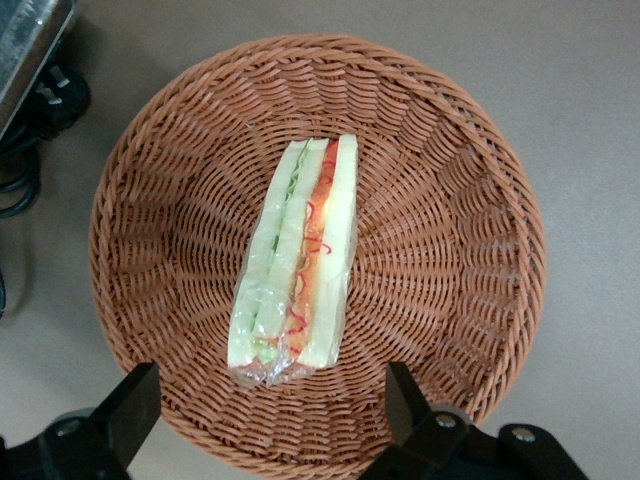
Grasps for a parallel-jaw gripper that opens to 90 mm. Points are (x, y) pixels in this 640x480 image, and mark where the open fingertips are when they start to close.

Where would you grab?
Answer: [[218, 318], [360, 315]]

